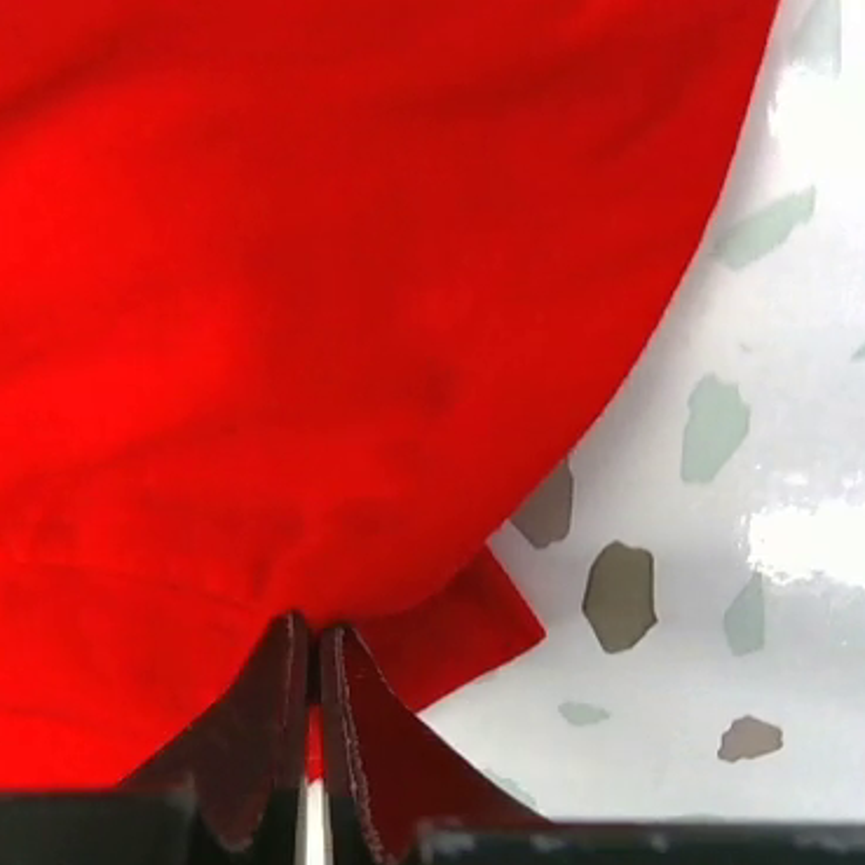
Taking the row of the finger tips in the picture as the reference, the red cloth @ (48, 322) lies above it.
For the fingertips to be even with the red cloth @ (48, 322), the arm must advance 0.047 m.
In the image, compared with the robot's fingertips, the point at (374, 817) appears lower.
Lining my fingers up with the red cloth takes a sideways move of 0.046 m left.
